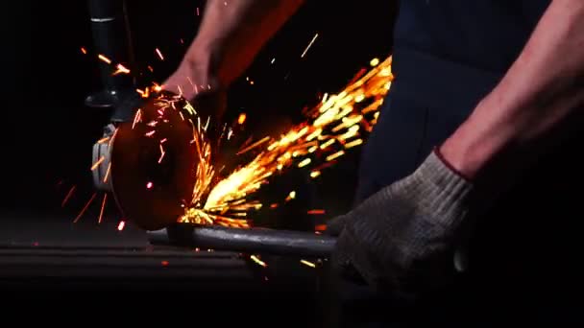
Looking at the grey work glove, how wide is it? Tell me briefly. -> 100 mm or so.
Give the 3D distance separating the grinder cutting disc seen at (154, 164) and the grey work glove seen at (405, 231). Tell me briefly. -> Straight line: 356 mm.
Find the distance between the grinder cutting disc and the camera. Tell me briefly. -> That's 1366 mm.
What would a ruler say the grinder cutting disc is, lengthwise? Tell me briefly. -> It's 144 mm long.
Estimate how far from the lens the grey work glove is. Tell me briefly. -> Looks like 1115 mm.
